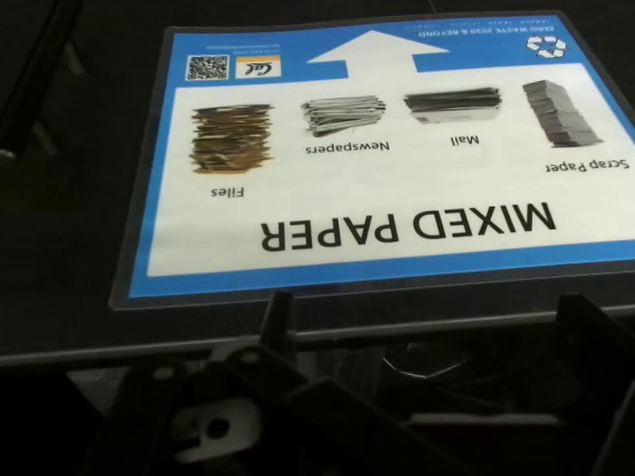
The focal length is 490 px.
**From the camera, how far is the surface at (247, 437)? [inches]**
About 4.5 in.

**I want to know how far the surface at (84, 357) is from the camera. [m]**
About 0.211 m.

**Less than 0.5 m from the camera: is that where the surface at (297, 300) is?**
Yep.

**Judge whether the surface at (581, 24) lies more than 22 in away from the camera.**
Nope.

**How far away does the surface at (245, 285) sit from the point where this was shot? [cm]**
About 22.4 cm.

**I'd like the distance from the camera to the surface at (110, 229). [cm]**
About 24.6 cm.

